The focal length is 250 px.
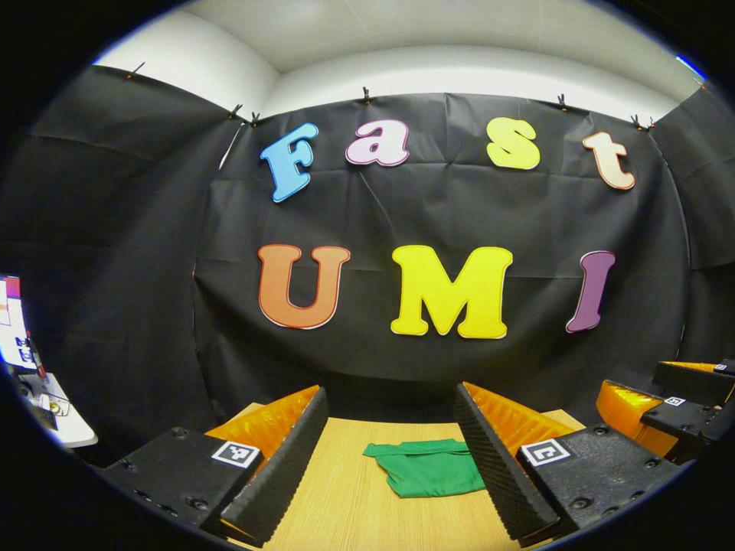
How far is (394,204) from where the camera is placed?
0.647 metres

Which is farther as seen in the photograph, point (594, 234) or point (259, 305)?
point (259, 305)

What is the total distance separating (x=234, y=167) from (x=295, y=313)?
2.299 ft

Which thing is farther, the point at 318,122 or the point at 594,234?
the point at 318,122

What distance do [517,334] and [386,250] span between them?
0.452 meters

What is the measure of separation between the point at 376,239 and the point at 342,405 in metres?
0.583

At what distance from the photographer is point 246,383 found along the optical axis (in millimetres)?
726

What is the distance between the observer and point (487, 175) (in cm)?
58.7

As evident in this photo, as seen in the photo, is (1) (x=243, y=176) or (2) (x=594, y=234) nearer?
(2) (x=594, y=234)

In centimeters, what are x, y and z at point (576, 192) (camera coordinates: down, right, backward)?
(-28.7, 60.6, -47.8)

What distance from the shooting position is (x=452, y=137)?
23.98 inches

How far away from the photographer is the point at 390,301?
0.631m

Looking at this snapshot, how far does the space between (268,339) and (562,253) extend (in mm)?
933

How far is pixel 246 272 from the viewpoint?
0.735m

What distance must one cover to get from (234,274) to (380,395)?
642mm

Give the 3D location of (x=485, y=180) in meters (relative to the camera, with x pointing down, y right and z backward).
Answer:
(-0.315, 0.330, -0.589)

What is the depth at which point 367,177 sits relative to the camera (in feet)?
2.144

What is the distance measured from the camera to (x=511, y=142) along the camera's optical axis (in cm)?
55.9

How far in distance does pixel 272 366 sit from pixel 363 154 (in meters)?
0.812

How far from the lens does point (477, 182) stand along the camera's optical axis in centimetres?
59.3

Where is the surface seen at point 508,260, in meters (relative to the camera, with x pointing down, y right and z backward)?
(-0.046, 0.373, -0.565)
